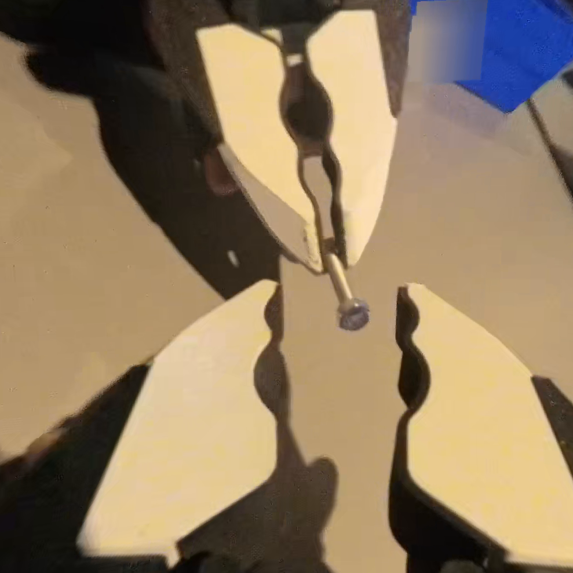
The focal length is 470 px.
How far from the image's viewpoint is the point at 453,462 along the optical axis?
0.068 m

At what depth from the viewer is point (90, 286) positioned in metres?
0.195

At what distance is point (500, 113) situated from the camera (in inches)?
21.09

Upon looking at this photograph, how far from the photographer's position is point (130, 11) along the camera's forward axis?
10.04 inches

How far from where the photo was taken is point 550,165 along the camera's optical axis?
0.521 meters

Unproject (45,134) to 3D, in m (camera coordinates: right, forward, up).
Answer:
(-0.105, 0.229, 0.066)

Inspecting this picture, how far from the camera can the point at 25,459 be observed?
5.99 inches

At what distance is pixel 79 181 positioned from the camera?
22.2 cm

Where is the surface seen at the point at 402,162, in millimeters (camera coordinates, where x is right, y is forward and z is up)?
(94, 365, 95)

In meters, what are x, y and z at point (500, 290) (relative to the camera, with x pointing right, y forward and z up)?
(0.159, 0.325, -0.005)

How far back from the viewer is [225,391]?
3.40 inches

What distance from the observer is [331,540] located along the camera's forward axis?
173 millimetres
